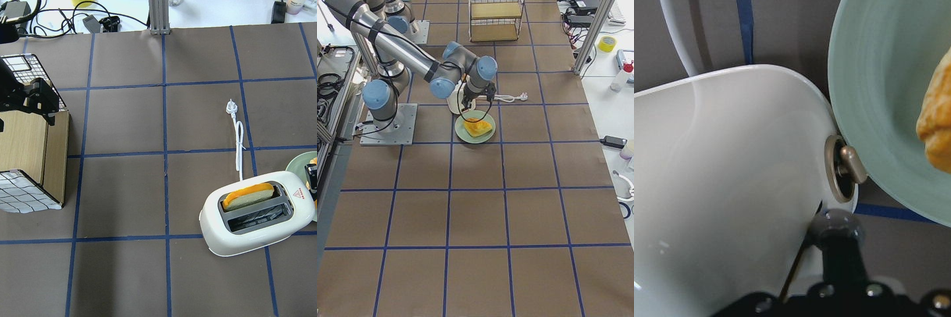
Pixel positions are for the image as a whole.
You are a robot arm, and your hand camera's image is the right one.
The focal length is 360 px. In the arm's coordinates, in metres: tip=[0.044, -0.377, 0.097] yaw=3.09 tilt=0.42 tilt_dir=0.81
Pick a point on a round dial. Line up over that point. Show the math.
Round dial: at (843, 169)
Going straight down, the gripper lands at: (866, 175)
Gap right in the picture ≈ -0.010 m
Gap up in the picture ≈ 0.016 m
Picture right, in the arm's axes = (cos(yaw), sin(yaw)) = (cos(3.09), sin(3.09)) = (-0.999, 0.052)
Picture up, in the arm's axes = (-sin(yaw), cos(yaw)) = (-0.052, -0.999)
Move = gap right × picture right + gap up × picture up = -0.010 × (-0.999, 0.052) + 0.016 × (-0.052, -0.999) = (0.009, -0.017) m
Target = tip + move = (0.044, -0.377) + (0.009, -0.017) = (0.053, -0.394) m
Length of the move = √(0.009² + (-0.017)²) = 0.019 m
Already lined up (within 0.02 m)? 0.019 < 0.02, so yes
